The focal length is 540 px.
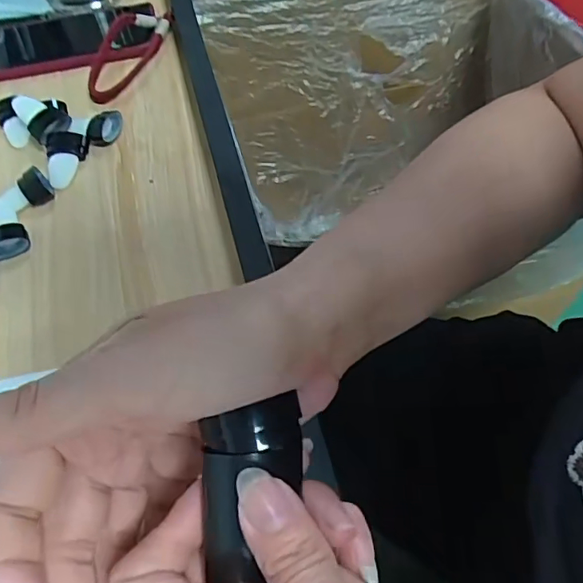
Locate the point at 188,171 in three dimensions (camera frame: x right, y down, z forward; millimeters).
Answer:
(-85, -99, 440)

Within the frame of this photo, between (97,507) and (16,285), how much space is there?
0.258 meters

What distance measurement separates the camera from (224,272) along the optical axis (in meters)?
0.382

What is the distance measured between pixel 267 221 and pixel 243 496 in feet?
1.139

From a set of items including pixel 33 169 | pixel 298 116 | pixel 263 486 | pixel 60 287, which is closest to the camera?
pixel 263 486

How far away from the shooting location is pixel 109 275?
39.9cm

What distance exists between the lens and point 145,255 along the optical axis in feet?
1.325

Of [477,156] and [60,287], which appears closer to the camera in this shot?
[477,156]

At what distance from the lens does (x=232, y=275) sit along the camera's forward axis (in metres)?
0.379

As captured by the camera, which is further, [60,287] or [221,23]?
[221,23]

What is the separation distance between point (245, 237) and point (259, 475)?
0.778 ft

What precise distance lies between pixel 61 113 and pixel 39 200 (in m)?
0.085

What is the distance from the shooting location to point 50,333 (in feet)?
1.226

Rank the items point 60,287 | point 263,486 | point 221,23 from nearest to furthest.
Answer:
1. point 263,486
2. point 60,287
3. point 221,23

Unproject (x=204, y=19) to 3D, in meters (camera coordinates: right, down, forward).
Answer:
(-0.111, -0.345, 0.680)

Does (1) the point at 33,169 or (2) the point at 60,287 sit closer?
(2) the point at 60,287

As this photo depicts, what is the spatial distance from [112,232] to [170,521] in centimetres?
28.7

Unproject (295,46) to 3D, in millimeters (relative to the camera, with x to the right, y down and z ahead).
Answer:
(6, -330, 722)

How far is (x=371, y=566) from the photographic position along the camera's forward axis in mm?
179

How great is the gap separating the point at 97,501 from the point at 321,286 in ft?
0.360

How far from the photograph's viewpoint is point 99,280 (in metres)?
0.397

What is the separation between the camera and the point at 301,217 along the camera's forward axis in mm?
988

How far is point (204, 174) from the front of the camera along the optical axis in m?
0.431
